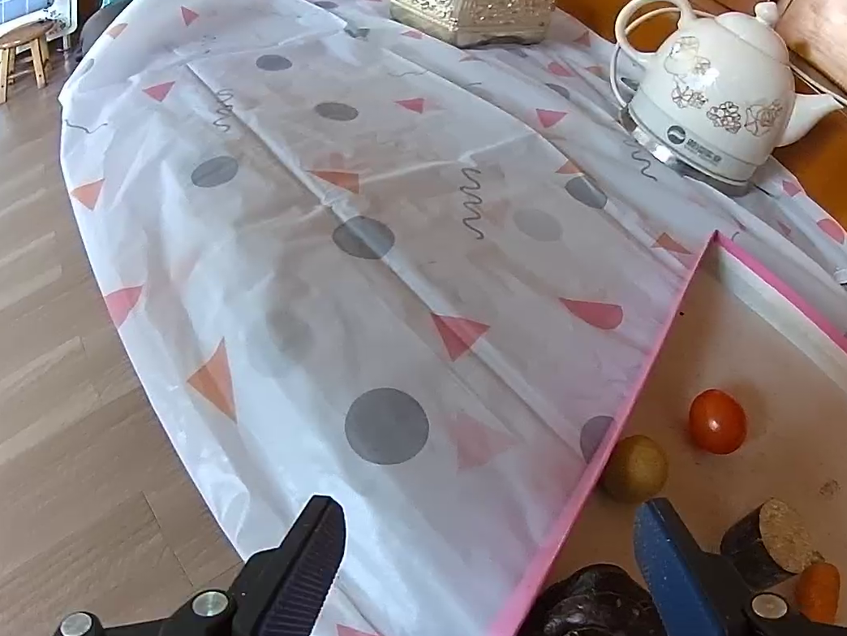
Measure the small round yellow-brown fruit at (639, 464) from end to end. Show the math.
Real size ≈ 2.6 cm
Edge pixels: (621, 501), (652, 439)
Apparent size = √((652 - 621)² + (501 - 439)²) = 69 px
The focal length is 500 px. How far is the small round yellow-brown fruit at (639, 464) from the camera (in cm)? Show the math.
Distance from the camera = focal length · real size / apparent size = 500 · 2.6 / 69 = 18.8 cm
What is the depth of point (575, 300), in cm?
25.9
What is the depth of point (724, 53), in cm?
34.2
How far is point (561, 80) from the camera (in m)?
0.468
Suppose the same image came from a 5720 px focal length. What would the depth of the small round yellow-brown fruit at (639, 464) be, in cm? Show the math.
Distance from the camera = focal length · real size / apparent size = 5720 · 2.6 / 69 = 215.5 cm
